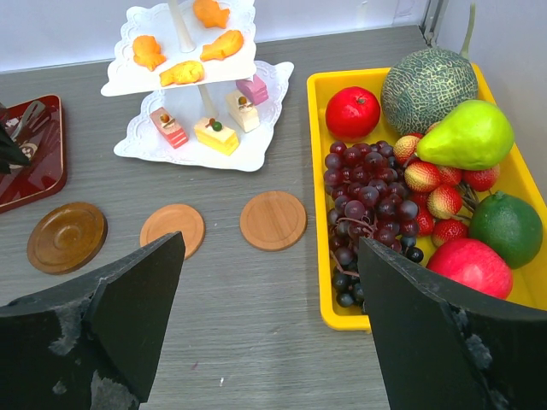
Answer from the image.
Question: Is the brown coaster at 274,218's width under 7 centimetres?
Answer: No

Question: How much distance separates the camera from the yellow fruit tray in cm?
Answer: 38.2 centimetres

